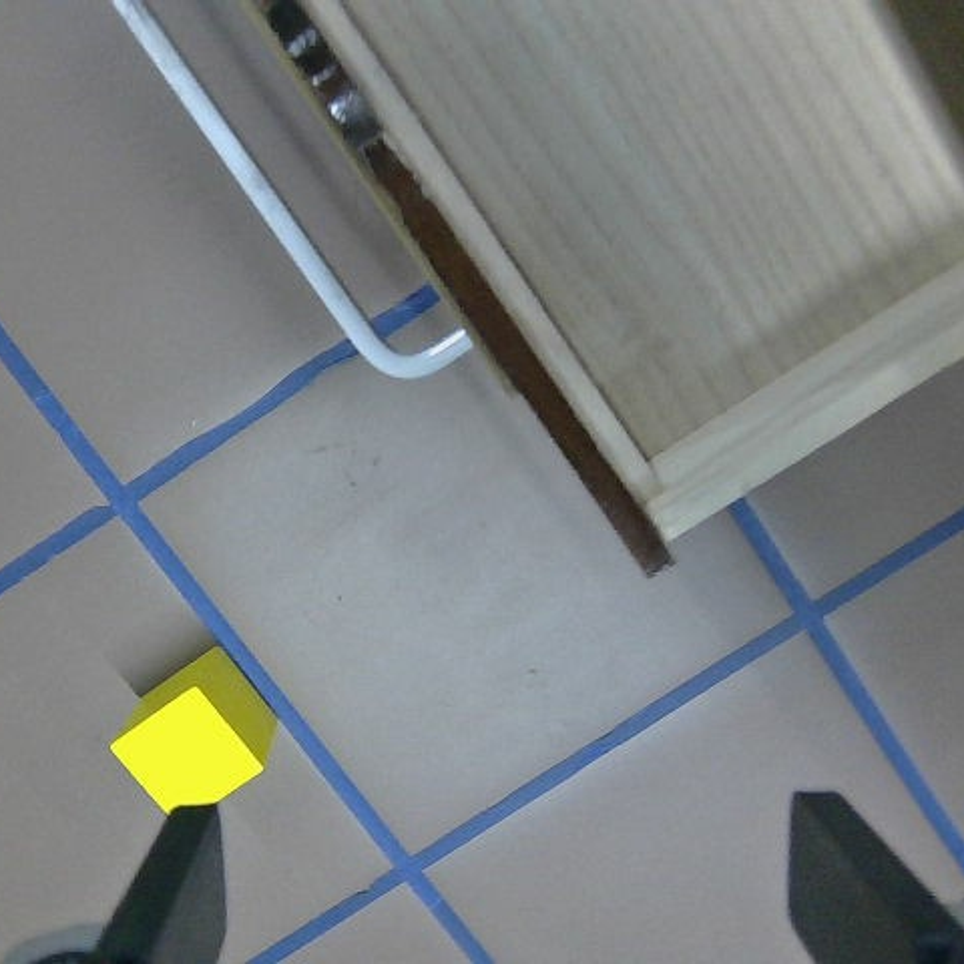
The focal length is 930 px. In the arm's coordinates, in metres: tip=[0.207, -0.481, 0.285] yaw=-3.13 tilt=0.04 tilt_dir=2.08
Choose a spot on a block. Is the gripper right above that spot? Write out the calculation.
Block: pixel (195, 738)
Where the gripper would land: (444, 514)
Offset right in the image ≈ -0.114 m
Offset up in the image ≈ -0.088 m
Image right, in the arm's axes = (cos(yaw), sin(yaw)) = (cos(-3.13), sin(-3.13)) = (-1.000, -0.012)
Image up, in the arm's axes = (-sin(yaw), cos(yaw)) = (0.012, -1.000)
Move = offset right × image right + offset up × image up = -0.114 × (-1.000, -0.012) + (-0.088) × (0.012, -1.000) = (0.113, 0.089) m
New position = tip + move = (0.207, -0.481) + (0.113, 0.089) = (0.320, -0.392) m
Distance to move = √(0.113² + 0.089²) = 0.144 m
Lined up (within 0.02 m)? 0.144 ≥ 0.02, so no
